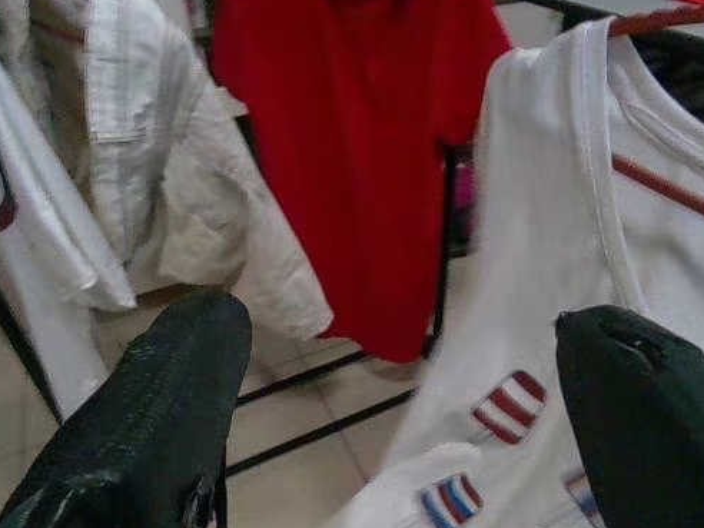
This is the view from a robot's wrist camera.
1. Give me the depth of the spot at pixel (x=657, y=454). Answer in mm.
It's about 70 mm away.
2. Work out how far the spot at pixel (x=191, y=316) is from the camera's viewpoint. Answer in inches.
I'd estimate 3.3 in.
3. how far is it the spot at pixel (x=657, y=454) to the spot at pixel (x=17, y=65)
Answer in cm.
Just about 66.9 cm.
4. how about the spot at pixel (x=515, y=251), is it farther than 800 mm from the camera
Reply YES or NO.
NO
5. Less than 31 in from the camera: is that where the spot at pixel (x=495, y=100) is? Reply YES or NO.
YES
